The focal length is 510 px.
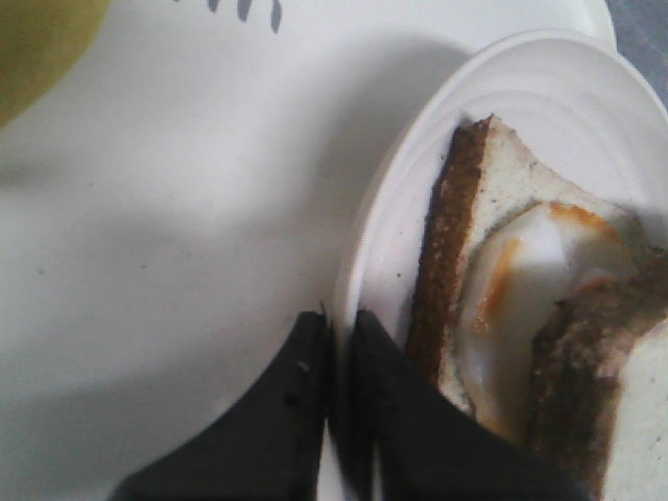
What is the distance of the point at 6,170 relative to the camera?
0.115 meters

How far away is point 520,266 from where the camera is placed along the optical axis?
0.156 m

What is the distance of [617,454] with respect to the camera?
139mm

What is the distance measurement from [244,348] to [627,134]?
0.525ft

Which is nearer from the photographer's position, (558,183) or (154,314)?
(154,314)

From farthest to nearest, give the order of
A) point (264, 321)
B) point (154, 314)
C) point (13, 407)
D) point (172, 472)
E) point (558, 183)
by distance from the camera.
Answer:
point (558, 183) → point (264, 321) → point (154, 314) → point (13, 407) → point (172, 472)

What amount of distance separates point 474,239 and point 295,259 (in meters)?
0.055

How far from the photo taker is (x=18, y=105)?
11.7cm

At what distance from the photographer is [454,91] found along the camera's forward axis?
141 mm

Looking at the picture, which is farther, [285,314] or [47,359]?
[285,314]

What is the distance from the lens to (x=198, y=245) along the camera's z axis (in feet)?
0.467

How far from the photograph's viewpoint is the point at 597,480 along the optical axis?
0.137m

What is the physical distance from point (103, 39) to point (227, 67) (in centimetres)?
3.5

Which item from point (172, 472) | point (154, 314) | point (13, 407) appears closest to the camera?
point (172, 472)

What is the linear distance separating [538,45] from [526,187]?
0.140 ft

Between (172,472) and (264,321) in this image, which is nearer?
(172,472)

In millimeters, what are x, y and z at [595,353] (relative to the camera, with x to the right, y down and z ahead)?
(71, 34, 140)

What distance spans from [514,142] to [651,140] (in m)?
0.075

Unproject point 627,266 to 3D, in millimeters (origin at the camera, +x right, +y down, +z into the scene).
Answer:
(106, 14, 186)

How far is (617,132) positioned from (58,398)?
0.655 feet

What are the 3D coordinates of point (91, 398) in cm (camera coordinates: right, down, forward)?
(-5.7, 4.0, 12.2)

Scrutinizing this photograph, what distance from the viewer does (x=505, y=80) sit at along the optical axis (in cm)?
16.4

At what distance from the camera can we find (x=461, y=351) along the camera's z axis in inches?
5.75
